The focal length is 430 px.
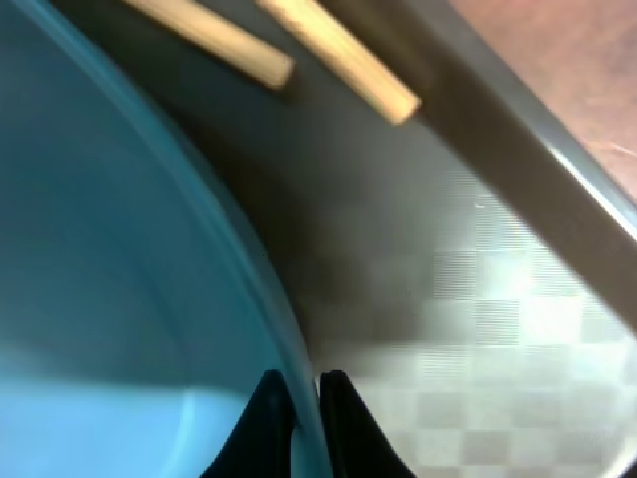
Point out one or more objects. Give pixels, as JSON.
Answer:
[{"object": "plate", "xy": [41, 266]}]

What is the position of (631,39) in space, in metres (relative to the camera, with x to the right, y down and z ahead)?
(0.060, -0.038, 0.083)

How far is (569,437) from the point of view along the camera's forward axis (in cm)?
11.2

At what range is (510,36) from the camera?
0.084 m

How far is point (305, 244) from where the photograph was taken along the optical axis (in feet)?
0.332

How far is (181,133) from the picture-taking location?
95 mm

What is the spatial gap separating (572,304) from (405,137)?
5.6 centimetres

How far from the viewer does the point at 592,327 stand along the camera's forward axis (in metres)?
0.103

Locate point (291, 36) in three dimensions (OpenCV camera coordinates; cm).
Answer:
(-0.6, -4.2, 8.8)

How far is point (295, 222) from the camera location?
100mm

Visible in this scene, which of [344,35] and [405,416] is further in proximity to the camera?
[405,416]

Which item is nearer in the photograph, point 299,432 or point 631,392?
point 299,432

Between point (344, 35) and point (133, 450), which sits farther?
point (133, 450)

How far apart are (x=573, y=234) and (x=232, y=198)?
0.076 metres

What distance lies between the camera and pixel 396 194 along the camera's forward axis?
0.317 ft

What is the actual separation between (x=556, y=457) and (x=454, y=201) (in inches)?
2.98

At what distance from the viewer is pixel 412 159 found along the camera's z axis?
0.094m
